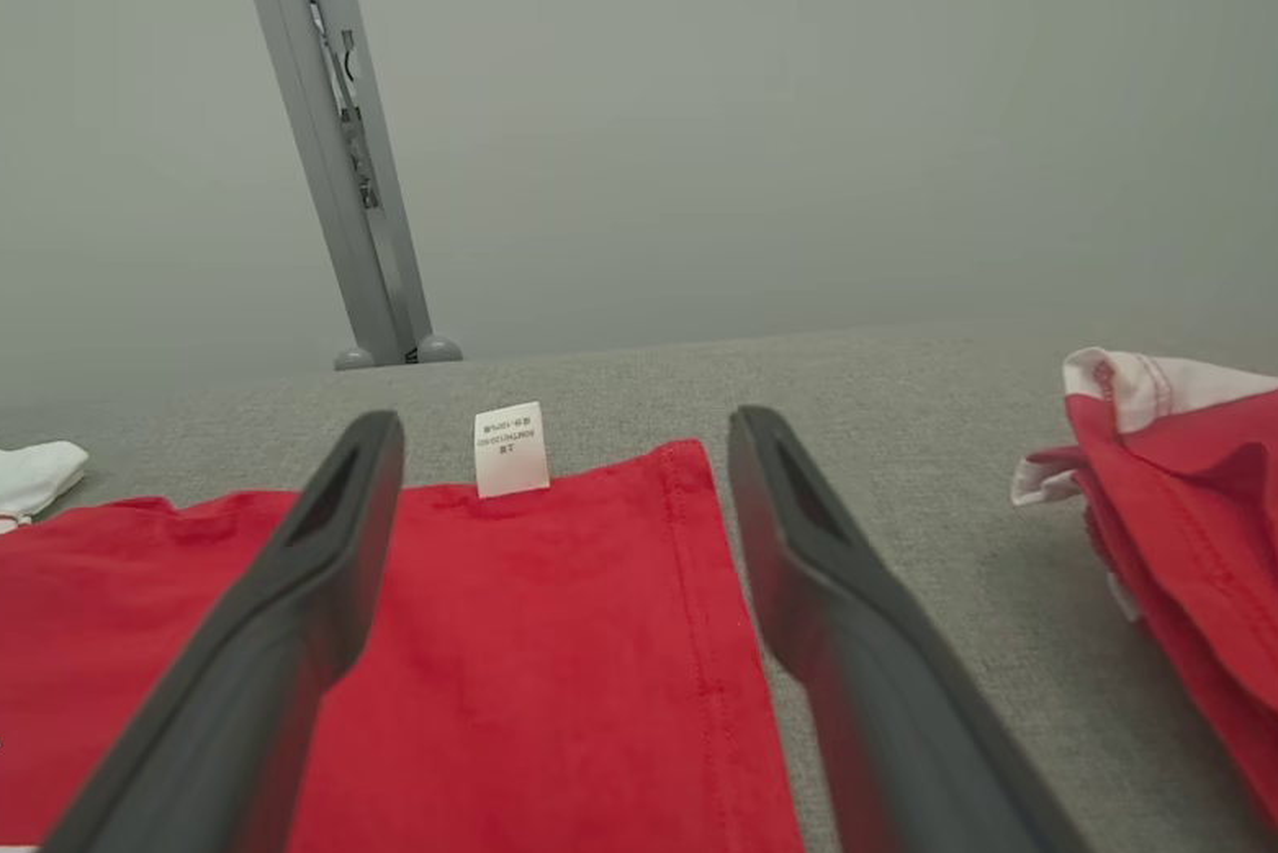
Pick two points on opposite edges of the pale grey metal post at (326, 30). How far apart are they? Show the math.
Real size ≈ 7.8 cm
Edges: (267, 45), (363, 22)
Size in the image = √((363 - 267)² + (45 - 22)²) = 99 px
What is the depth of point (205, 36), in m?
0.63
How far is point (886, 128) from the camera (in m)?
0.61
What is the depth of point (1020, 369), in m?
0.35
